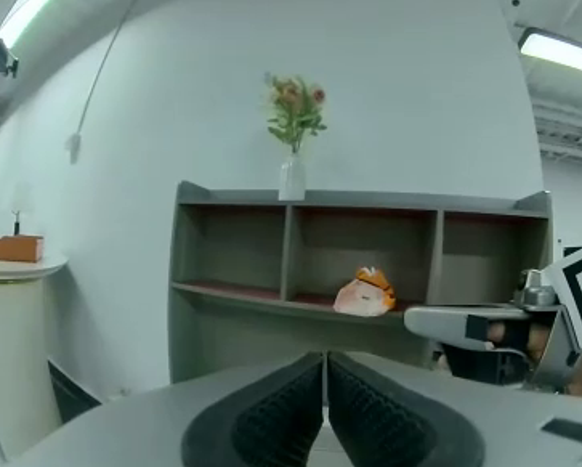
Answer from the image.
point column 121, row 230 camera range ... 0.887 m
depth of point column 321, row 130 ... 0.644 m
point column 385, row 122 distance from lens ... 0.587 m
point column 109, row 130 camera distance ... 0.995 m
